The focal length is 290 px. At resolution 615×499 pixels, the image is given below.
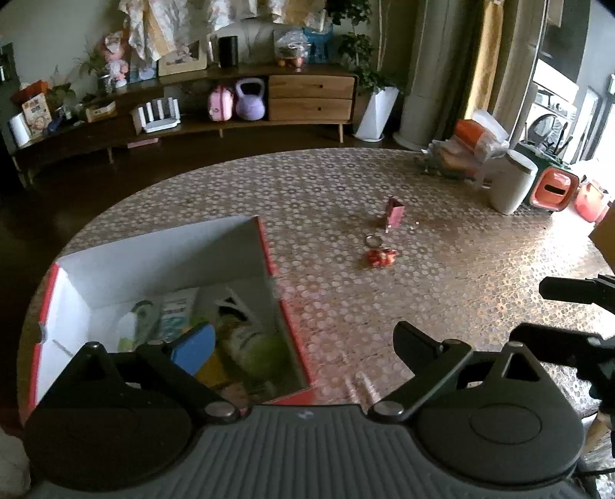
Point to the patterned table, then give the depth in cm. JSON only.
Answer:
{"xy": [441, 268], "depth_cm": 43.2}

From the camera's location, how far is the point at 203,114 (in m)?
1.658

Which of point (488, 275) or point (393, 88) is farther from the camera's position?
point (393, 88)

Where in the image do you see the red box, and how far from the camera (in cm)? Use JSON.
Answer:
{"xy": [286, 326], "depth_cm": 25.0}

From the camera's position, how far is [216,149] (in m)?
1.638

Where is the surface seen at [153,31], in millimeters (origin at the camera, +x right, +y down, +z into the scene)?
(-906, -1357, 1152)

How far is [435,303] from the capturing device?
0.387 meters

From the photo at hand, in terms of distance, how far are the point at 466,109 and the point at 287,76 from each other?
1.052 metres

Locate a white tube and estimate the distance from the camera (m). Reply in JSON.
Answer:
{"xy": [127, 328], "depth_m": 0.299}

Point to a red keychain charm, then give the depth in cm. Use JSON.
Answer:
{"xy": [381, 256], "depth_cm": 42.6}

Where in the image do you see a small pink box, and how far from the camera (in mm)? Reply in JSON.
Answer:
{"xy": [394, 216], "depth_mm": 469}

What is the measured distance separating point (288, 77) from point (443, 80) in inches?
36.74

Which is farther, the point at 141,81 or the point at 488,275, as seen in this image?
the point at 141,81

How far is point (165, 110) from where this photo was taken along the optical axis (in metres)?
1.545

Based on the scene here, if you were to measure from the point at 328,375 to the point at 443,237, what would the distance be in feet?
1.091

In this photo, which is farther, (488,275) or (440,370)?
(488,275)

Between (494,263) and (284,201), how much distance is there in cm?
41.1

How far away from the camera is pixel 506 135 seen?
534 millimetres

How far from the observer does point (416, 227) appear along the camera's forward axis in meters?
0.498

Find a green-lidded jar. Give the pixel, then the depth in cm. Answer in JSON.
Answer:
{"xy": [261, 345], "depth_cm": 27.1}

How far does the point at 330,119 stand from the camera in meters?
1.629

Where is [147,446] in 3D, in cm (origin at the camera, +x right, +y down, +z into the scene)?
(-3.3, 4.0, 4.4)

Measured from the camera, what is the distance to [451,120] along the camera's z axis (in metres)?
1.478
